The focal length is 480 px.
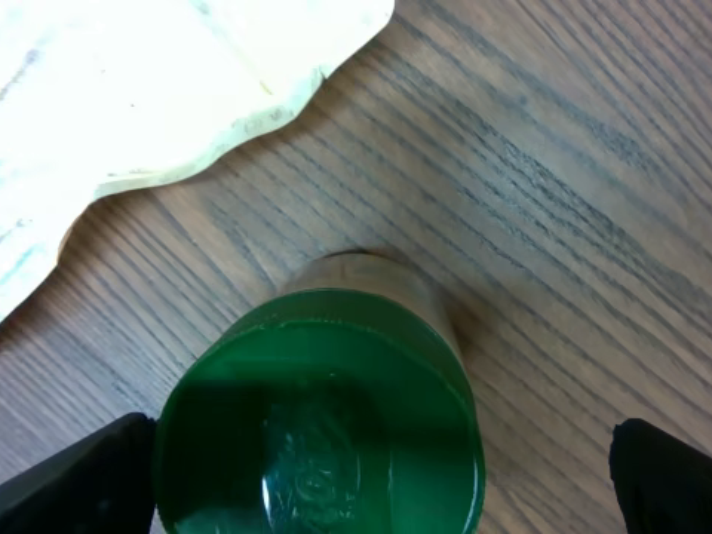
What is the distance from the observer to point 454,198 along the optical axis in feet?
0.542

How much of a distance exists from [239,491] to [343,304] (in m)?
0.039

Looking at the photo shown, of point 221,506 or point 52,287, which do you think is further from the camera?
point 52,287

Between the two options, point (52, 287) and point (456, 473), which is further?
point (52, 287)

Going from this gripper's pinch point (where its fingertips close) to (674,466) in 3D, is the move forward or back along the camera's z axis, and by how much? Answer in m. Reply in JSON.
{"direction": "back", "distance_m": 0.022}

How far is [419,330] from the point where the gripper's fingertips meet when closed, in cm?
2.2

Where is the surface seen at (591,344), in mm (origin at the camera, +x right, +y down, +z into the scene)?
(85, 28, 167)

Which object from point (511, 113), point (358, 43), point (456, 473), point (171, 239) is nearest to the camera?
point (456, 473)

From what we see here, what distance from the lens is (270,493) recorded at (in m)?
0.089

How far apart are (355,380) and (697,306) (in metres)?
0.144

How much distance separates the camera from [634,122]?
0.154 m

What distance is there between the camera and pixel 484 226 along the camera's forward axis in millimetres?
166

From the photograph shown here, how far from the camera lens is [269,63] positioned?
140mm

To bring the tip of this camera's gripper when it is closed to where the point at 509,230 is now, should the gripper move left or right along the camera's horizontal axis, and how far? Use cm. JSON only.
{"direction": "right", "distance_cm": 4.6}

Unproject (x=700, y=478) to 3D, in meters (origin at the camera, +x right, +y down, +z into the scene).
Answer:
(0.051, 0.031, 0.067)

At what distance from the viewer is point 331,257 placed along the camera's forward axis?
0.165 m

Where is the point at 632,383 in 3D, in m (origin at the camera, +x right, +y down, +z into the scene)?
(0.102, 0.043, 0.168)

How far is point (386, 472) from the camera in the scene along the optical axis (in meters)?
0.087

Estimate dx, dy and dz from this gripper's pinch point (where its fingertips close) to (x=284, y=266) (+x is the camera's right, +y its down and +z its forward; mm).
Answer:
(-34, -35, 81)

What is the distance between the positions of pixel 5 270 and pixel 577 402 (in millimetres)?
199

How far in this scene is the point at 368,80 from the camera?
163 millimetres

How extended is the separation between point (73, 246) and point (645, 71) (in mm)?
210

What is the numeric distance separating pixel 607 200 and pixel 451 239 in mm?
56

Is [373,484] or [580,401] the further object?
[580,401]

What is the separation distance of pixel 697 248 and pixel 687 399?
0.056 metres

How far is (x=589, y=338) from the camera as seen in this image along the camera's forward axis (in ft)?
0.549

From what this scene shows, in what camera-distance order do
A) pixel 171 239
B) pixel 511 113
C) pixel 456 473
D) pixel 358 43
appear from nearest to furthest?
pixel 456 473
pixel 358 43
pixel 511 113
pixel 171 239
